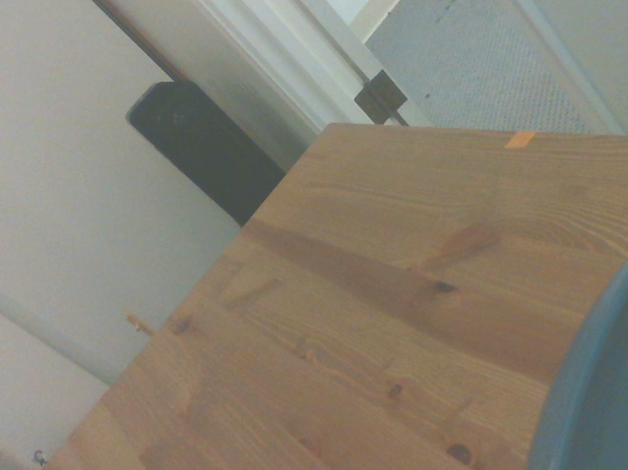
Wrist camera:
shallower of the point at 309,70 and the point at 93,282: point at 309,70
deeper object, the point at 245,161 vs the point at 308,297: point at 245,161
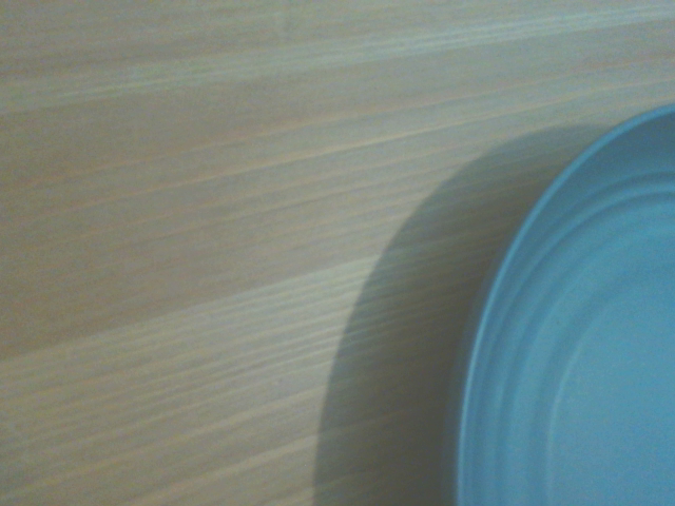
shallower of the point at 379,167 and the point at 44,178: point at 44,178
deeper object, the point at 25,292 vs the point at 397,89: point at 397,89
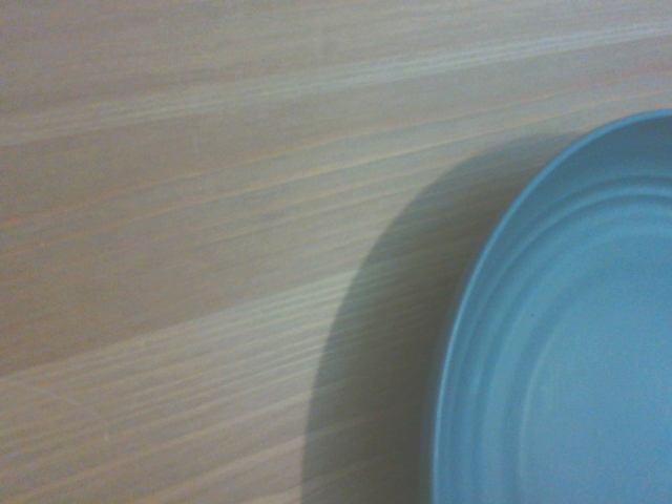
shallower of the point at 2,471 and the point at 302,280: point at 2,471
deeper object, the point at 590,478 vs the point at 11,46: point at 590,478
